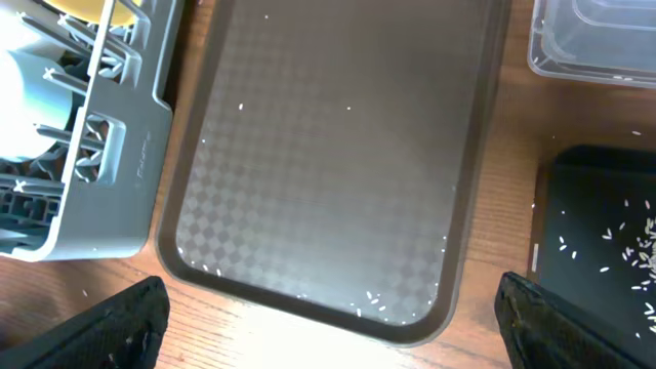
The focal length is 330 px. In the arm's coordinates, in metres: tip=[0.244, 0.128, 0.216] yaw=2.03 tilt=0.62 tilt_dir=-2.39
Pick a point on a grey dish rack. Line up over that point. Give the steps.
Grey dish rack: pixel (76, 195)
Where the gripper would land: (374, 259)
Gap right in the image ~ -0.250 m
Gap up in the image ~ 0.053 m
Image right, in the arm's axes = (cos(yaw), sin(yaw)) = (cos(2.03), sin(2.03)) = (-0.443, 0.896)
Image up, in the arm's axes = (-sin(yaw), cos(yaw)) = (-0.896, -0.443)
Move = gap right * image right + gap up * image up = -0.250 * (-0.443, 0.896) + 0.053 * (-0.896, -0.443) = (0.063, -0.247) m
New position = tip + move = (0.244, 0.128) + (0.063, -0.247) = (0.307, -0.119) m
Length of the move = sqrt(0.063**2 + (-0.247)**2) = 0.255 m
Lined up already (within 0.02 m)? 0.255 >= 0.02, so no
